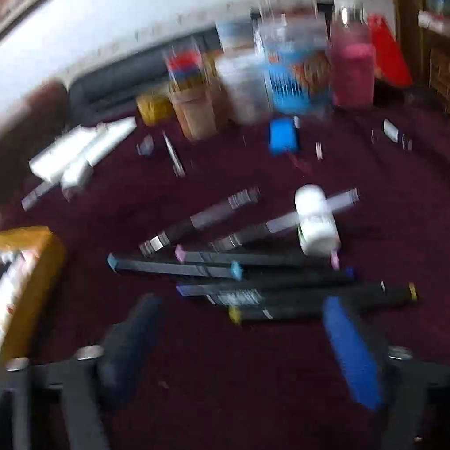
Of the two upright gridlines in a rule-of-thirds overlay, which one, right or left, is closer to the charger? left
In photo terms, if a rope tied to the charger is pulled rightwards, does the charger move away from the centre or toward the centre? toward the centre
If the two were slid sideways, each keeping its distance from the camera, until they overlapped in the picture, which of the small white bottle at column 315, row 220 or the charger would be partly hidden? the charger
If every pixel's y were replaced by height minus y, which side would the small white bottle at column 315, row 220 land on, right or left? right
